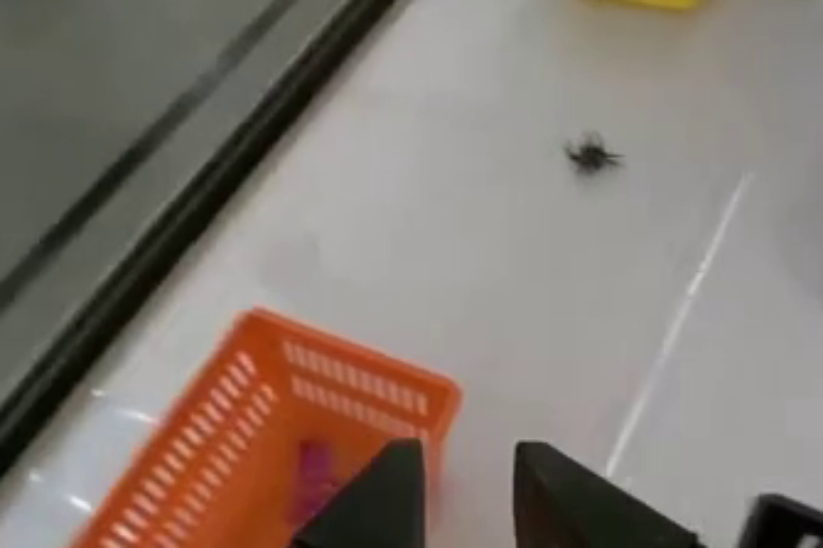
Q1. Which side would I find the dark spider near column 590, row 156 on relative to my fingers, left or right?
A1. right

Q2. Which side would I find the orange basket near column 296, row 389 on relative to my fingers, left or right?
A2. left

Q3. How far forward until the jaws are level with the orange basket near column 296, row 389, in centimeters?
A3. about 26.2 centimeters

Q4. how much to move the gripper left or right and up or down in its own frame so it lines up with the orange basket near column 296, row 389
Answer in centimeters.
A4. left: 6.1 centimeters / down: 10.2 centimeters

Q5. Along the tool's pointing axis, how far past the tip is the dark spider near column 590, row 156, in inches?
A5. about 14.6 inches

